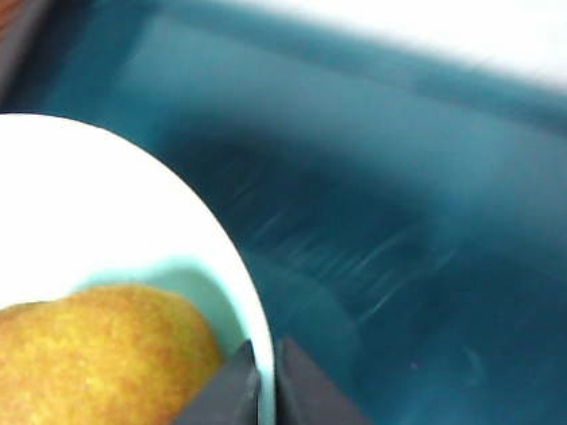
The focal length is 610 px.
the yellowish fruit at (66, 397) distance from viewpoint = 111 millimeters
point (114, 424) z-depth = 110 millimeters
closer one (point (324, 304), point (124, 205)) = Point (124, 205)
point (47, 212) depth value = 143 millimeters
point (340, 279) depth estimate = 197 millimeters
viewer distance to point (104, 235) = 149 millimeters
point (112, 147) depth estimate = 107 millimeters
